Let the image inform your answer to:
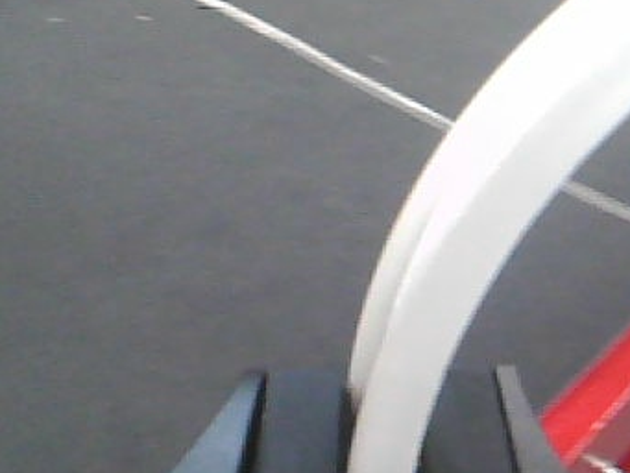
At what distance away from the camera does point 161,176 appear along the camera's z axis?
0.770m

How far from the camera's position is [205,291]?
646 mm

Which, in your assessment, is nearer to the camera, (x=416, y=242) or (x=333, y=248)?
(x=416, y=242)

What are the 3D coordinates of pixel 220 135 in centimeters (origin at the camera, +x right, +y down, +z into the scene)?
(-8.7, -9.3, 84.2)

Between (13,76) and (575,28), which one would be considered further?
(13,76)

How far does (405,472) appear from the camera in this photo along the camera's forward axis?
10.0 centimetres

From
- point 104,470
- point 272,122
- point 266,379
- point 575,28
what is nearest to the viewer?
point 575,28

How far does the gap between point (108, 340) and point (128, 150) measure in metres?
0.251

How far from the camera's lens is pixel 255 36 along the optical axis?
1.058 m

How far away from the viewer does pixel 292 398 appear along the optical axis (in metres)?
0.115

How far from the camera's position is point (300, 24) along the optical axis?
1113 mm

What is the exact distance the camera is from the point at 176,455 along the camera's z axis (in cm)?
51.7

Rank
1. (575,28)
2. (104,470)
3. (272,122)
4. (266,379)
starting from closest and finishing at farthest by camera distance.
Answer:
1. (575,28)
2. (266,379)
3. (104,470)
4. (272,122)

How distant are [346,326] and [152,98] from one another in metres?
0.369

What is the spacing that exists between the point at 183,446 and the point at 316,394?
1.396 ft

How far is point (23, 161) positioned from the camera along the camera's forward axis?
75.7 centimetres

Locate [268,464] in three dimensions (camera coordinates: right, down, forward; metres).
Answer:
(-0.005, 0.025, 0.105)

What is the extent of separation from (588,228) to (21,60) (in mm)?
573

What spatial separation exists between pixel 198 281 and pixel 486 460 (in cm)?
56.2

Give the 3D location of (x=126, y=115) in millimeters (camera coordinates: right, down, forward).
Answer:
(-175, -113, 853)

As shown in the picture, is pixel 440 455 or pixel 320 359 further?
pixel 320 359

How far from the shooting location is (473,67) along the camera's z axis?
1068 millimetres

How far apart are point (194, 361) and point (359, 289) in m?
0.143
